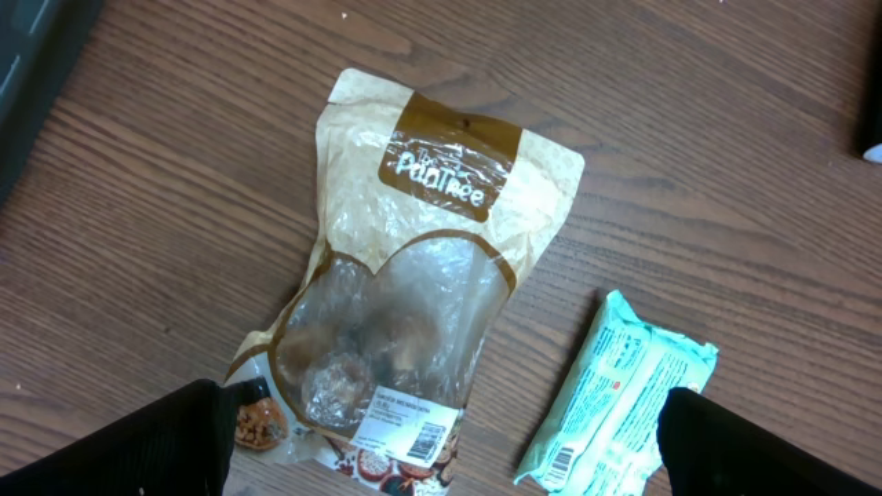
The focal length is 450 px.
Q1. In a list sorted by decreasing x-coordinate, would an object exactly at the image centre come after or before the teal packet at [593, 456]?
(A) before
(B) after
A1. B

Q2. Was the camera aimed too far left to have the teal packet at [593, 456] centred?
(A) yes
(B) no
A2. A

